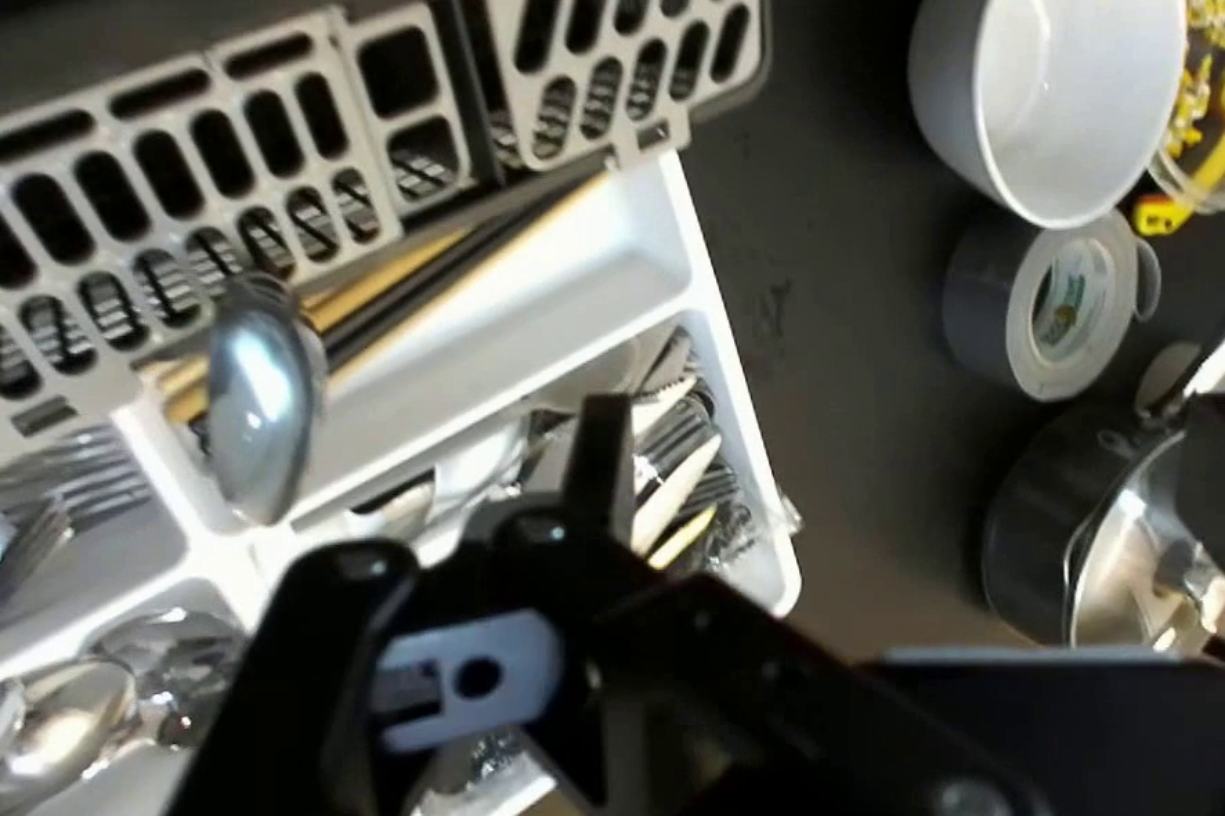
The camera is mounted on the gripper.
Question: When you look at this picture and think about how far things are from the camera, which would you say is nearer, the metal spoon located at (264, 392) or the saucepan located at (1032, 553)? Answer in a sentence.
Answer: When the metal spoon located at (264, 392) and the saucepan located at (1032, 553) are compared by distance to the camera, the closer is the metal spoon.

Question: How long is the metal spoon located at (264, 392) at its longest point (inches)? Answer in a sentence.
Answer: The estimated length of the metal spoon located at (264, 392) is 2.3 in.

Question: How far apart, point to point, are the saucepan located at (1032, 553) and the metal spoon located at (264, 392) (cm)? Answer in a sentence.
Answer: The actual distance between the saucepan located at (1032, 553) and the metal spoon located at (264, 392) is close to 55.6 cm.

